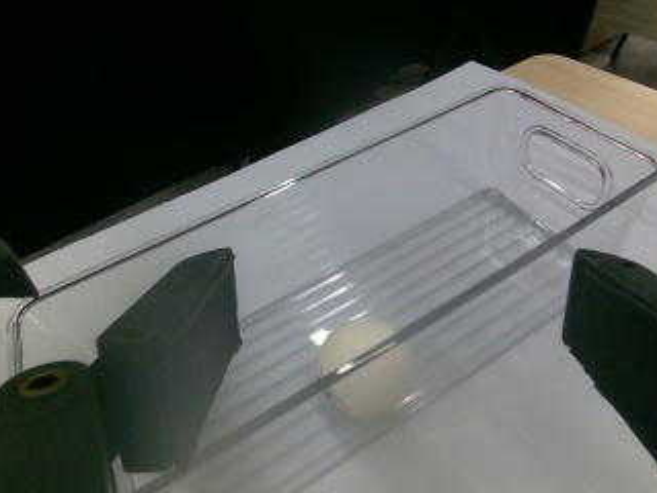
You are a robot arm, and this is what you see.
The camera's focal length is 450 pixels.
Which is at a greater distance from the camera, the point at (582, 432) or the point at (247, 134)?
Of the pair the point at (582, 432) and the point at (247, 134), the one farther out is the point at (247, 134).
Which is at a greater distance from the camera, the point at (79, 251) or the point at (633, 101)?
Of the pair the point at (79, 251) and the point at (633, 101), the one farther out is the point at (633, 101).
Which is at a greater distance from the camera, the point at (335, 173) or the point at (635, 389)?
Of the pair the point at (335, 173) and the point at (635, 389), the one farther out is the point at (335, 173).
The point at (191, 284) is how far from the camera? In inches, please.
The camera sees the point at (191, 284) at a depth of 3.3 inches.
